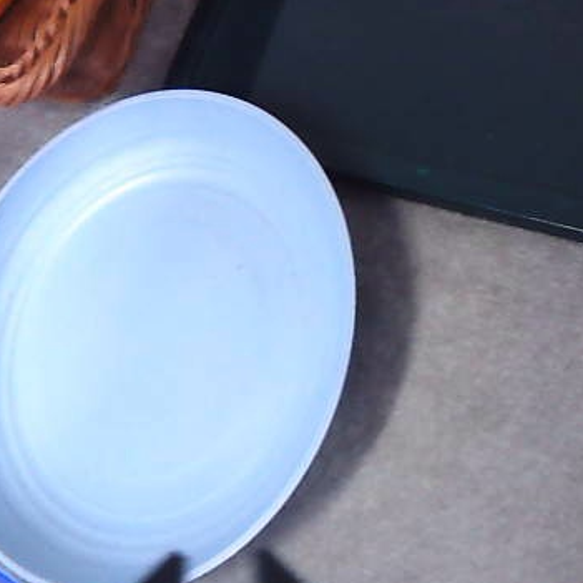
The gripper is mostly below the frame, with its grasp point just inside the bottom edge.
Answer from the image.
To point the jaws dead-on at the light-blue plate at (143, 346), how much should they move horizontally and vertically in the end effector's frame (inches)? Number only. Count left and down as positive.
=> [1.2, 0.8]
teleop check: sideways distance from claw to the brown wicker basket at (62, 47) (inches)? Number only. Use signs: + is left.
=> 2.3
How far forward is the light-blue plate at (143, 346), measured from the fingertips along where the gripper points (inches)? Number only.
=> 7.4
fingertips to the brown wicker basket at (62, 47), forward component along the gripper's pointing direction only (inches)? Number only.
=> 8.0
